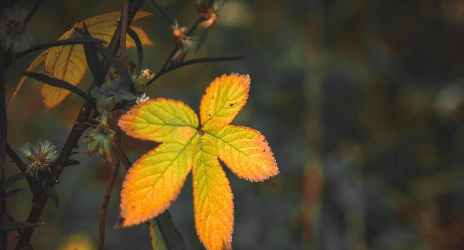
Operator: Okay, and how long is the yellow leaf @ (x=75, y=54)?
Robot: Approximately 0.086 m
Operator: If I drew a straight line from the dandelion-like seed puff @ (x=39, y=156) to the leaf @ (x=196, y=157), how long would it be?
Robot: Approximately 0.078 m
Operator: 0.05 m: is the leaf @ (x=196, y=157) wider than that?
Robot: Yes
